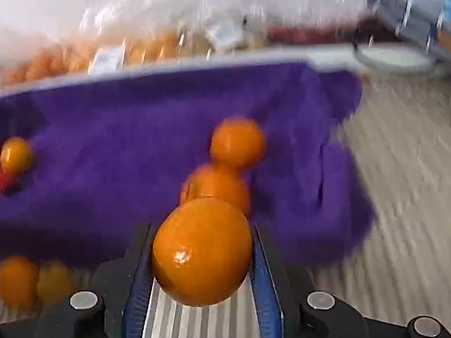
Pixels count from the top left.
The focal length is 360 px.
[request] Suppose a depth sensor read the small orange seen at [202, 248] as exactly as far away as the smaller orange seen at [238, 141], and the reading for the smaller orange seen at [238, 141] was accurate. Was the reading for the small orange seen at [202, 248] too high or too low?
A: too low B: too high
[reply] B
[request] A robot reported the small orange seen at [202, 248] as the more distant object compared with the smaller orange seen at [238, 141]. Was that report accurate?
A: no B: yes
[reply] A
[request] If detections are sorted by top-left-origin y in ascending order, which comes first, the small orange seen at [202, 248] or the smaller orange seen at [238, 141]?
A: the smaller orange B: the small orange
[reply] A
